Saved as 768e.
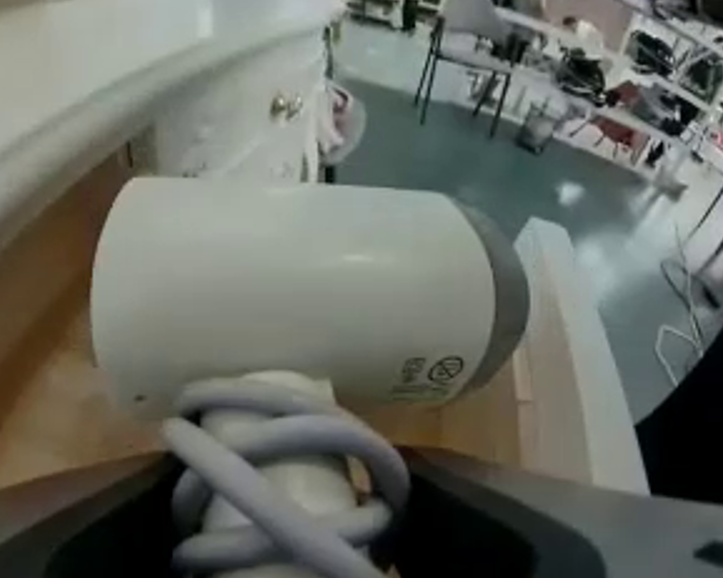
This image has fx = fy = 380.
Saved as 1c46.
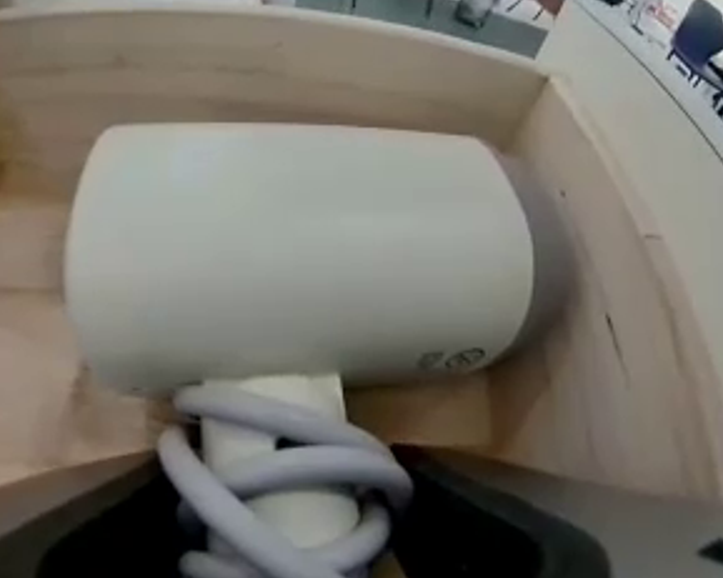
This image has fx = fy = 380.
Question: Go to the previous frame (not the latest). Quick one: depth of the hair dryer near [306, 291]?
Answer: 7.6 cm

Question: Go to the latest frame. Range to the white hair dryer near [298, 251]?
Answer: 7.8 cm

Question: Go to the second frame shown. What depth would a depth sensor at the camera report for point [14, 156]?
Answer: 11.2 cm

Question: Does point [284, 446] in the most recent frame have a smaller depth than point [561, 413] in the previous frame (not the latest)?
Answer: yes

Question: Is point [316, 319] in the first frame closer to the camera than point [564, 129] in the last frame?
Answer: yes

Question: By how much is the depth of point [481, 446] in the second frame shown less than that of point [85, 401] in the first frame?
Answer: 4.0 cm

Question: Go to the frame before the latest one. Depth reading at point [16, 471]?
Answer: 12.7 cm

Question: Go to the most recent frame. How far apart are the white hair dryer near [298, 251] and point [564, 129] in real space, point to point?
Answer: 9.4 cm

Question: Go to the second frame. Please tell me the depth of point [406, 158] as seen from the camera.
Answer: 7.8 cm

